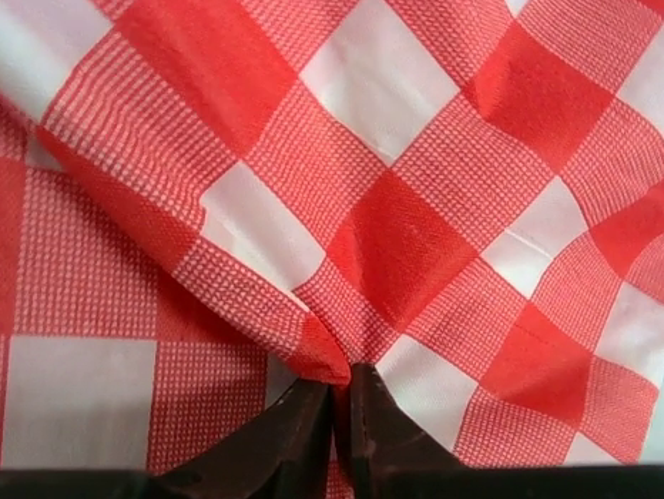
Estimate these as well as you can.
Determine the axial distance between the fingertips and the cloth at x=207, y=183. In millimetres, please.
13 millimetres.
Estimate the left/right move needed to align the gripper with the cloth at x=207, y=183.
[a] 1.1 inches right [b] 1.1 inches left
b
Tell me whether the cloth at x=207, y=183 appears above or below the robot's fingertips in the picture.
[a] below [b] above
b
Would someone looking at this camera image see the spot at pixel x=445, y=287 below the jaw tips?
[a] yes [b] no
b
